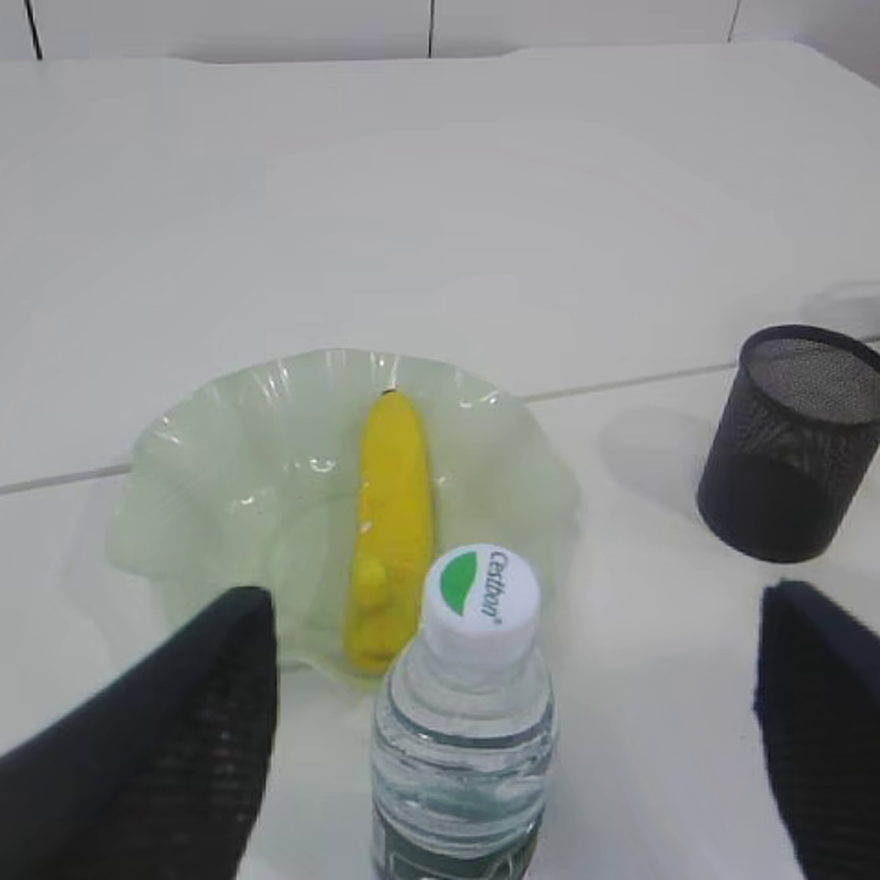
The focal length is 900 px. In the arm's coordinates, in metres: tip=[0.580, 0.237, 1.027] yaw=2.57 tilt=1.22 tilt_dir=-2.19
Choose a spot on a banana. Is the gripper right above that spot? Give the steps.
Banana: pixel (396, 523)
Going straight down, the gripper lands: below the picture
Offset right in the picture ~ -0.024 m
Offset up in the picture ~ 0.221 m
Picture right, in the arm's axes = (cos(yaw), sin(yaw)) = (cos(2.57), sin(2.57)) = (-0.841, 0.541)
Picture up, in the arm's axes = (-sin(yaw), cos(yaw)) = (-0.541, -0.841)
Move = offset right * picture right + offset up * picture up = -0.024 * (-0.841, 0.541) + 0.221 * (-0.541, -0.841) = (-0.099, -0.199) m
Goal = tip + move = (0.580, 0.237) + (-0.099, -0.199) = (0.481, 0.038) m
Length of the move = sqrt((-0.099)**2 + (-0.199)**2) = 0.222 m
Lined up (within 0.02 m)? 0.222 >= 0.02, so no
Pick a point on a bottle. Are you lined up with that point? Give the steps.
Bottle: pixel (466, 725)
Going straight down, the gripper lands: below the picture
Offset right in the picture ~ 0.005 m
Offset up in the picture ~ 0.065 m
Picture right, in the arm's axes = (cos(yaw), sin(yaw)) = (cos(2.57), sin(2.57)) = (-0.841, 0.541)
Picture up, in the arm's axes = (-sin(yaw), cos(yaw)) = (-0.541, -0.841)
Move = offset right * picture right + offset up * picture up = 0.005 * (-0.841, 0.541) + 0.065 * (-0.541, -0.841) = (-0.039, -0.052) m
Goal = tip + move = (0.580, 0.237) + (-0.039, -0.052) = (0.541, 0.185) m
Length of the move = sqrt((-0.039)**2 + (-0.052)**2) = 0.065 m
Lined up (within 0.02 m)? 0.065 >= 0.02, so no
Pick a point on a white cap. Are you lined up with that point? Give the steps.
White cap: pixel (483, 594)
Going straight down, the gripper lands: below the picture
Offset right in the picture ~ 0.004 m
Offset up in the picture ~ 0.079 m
Picture right, in the arm's axes = (cos(yaw), sin(yaw)) = (cos(2.57), sin(2.57)) = (-0.841, 0.541)
Picture up, in the arm's axes = (-sin(yaw), cos(yaw)) = (-0.541, -0.841)
Move = offset right * picture right + offset up * picture up = 0.004 * (-0.841, 0.541) + 0.079 * (-0.541, -0.841) = (-0.046, -0.064) m
Goal = tip + move = (0.580, 0.237) + (-0.046, -0.064) = (0.534, 0.173) m
Length of the move = sqrt((-0.046)**2 + (-0.064)**2) = 0.079 m
Lined up (within 0.02 m)? 0.079 >= 0.02, so no
